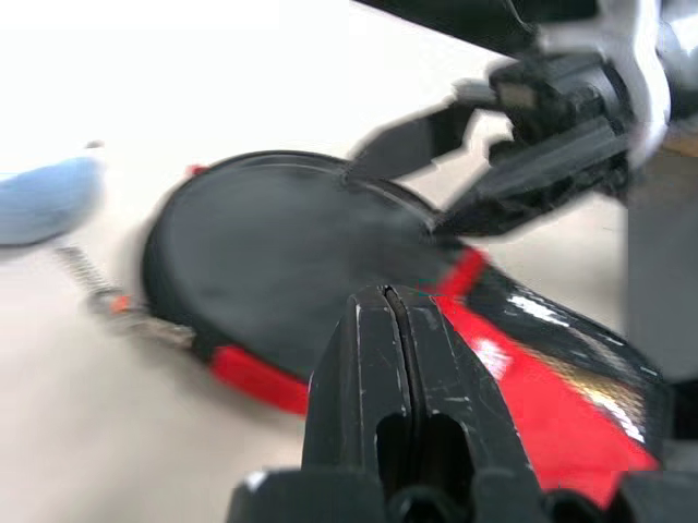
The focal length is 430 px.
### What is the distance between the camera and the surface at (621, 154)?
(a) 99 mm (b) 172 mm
(b)

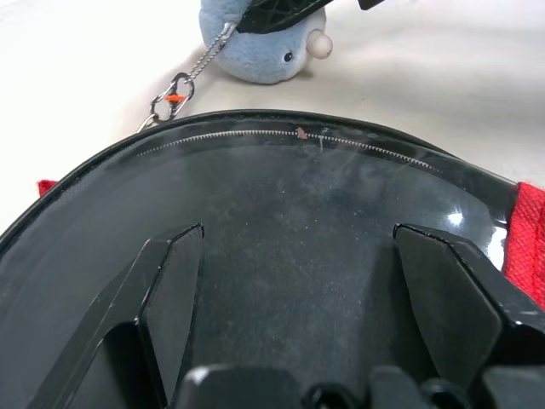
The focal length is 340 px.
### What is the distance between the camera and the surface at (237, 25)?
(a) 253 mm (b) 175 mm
(b)

